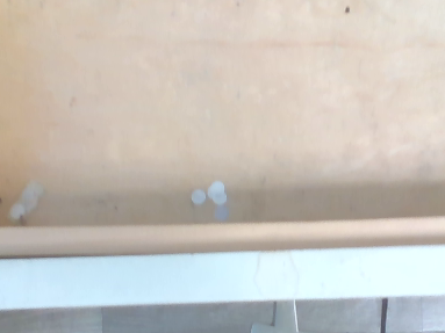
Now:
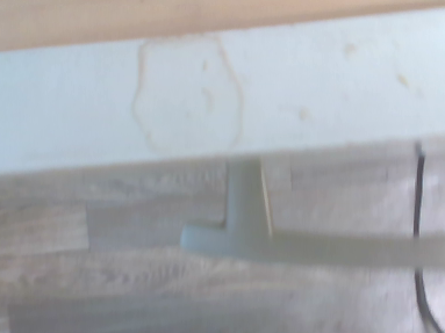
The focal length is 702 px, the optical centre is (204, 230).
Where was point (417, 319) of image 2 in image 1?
out of view
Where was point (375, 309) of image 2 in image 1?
out of view
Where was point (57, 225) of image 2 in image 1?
[75, 312]
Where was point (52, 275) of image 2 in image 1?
out of view
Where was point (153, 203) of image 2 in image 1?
hidden
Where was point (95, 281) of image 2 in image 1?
out of view
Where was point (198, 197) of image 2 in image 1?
hidden
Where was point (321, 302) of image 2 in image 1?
out of view
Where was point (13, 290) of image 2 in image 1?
out of view
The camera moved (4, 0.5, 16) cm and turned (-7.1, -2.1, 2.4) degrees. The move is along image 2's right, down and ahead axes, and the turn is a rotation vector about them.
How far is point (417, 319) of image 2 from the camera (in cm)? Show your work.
Same point in image 1: out of view, so can't triangulate
Depth ≈ 92.1 cm
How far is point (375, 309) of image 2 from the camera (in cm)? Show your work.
Same point in image 1: out of view, so can't triangulate
Depth ≈ 92.3 cm
